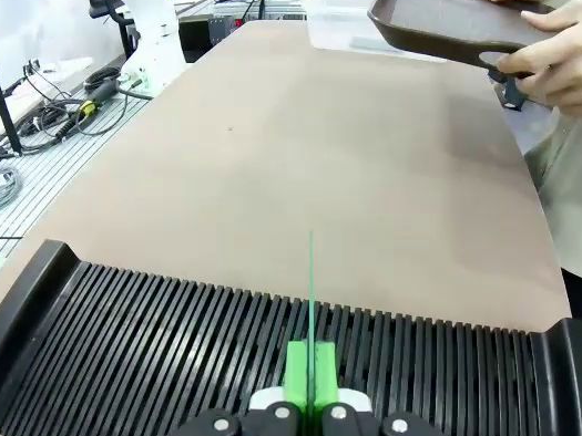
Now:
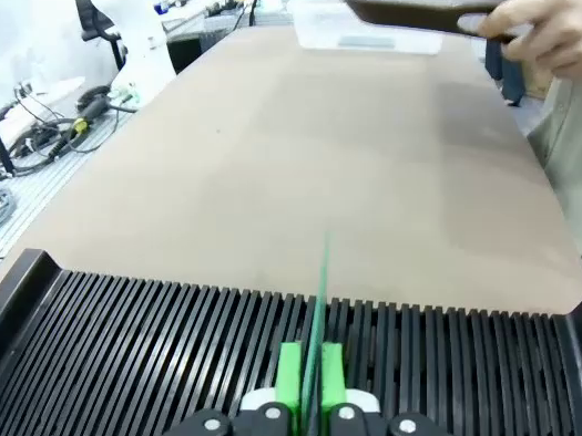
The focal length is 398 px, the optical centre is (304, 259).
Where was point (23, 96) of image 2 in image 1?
[31, 73]
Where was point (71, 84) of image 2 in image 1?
[79, 64]
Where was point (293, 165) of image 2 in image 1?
[301, 170]
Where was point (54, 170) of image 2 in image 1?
[61, 152]
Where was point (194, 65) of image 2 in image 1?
[206, 57]
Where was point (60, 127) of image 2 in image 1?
[67, 108]
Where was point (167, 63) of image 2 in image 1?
[178, 50]
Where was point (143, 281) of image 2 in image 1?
[161, 278]
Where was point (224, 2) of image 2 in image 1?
out of view
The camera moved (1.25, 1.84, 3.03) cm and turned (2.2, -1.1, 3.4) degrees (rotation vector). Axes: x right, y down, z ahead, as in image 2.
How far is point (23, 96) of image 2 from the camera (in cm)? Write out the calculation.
In image 1: (31, 73)
Lens distortion: too large to triangulate
Depth by eye ~ 103.7 cm
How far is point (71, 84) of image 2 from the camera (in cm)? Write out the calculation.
In image 1: (79, 64)
Lens distortion: too large to triangulate
Depth by eye ~ 112.6 cm
